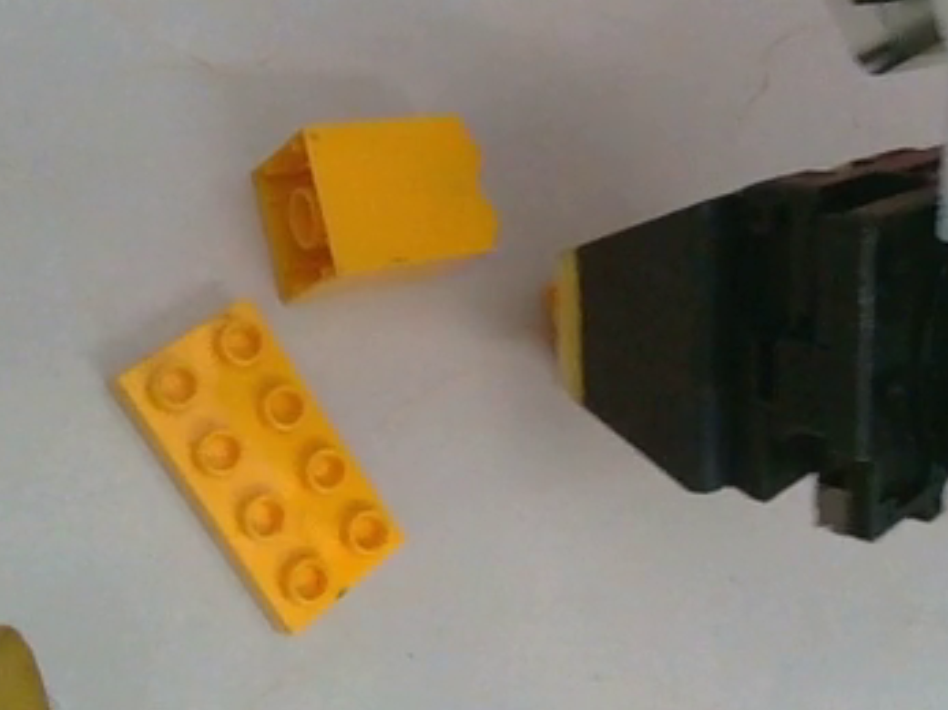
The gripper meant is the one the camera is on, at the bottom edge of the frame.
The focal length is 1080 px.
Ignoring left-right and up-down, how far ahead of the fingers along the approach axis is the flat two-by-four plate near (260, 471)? 11.2 cm
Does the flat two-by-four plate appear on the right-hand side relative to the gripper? nope
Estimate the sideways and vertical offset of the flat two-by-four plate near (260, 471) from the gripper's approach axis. 6.3 cm to the left, then 5.9 cm down
